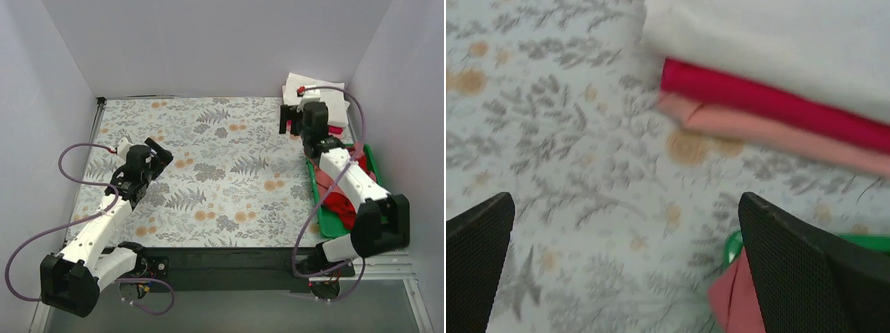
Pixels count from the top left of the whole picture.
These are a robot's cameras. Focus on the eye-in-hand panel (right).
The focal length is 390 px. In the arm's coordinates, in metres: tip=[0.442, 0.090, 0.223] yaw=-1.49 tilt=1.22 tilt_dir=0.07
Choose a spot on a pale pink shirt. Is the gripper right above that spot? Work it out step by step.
Pale pink shirt: at (779, 133)
Going straight down, the gripper lands at: (621, 254)
Offset right in the picture ≈ 0.142 m
Offset up in the picture ≈ 0.104 m
Picture right, in the arm's axes = (cos(yaw), sin(yaw)) = (cos(-1.49), sin(-1.49)) = (0.081, -0.997)
Picture up, in the arm's axes = (-sin(yaw), cos(yaw)) = (0.997, 0.081)
Move = offset right × picture right + offset up × picture up = 0.142 × (0.081, -0.997) + 0.104 × (0.997, 0.081) = (0.115, -0.133) m
New position = tip + move = (0.442, 0.090) + (0.115, -0.133) = (0.557, -0.043) m
Length of the move = √(0.115² + (-0.133)²) = 0.176 m
Lined up (within 0.02 m)? 0.176 ≥ 0.02, so no
